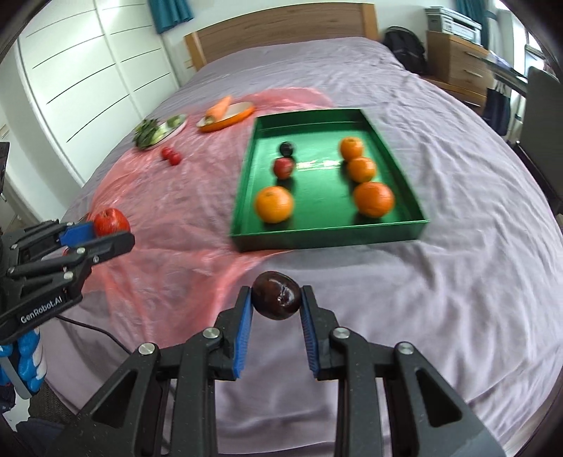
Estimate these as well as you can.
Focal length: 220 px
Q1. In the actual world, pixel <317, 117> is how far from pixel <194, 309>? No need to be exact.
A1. about 41 centimetres

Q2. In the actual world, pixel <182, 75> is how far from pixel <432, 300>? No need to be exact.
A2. about 236 centimetres

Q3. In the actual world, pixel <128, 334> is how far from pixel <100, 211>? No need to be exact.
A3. about 38 centimetres

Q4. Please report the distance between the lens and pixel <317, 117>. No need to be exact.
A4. about 39 centimetres

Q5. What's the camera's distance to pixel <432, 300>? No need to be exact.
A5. about 16 centimetres

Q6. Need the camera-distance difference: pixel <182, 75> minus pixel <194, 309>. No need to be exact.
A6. about 132 centimetres

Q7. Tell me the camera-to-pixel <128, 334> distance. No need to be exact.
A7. about 20 centimetres

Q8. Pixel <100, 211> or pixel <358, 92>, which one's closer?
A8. pixel <100, 211>

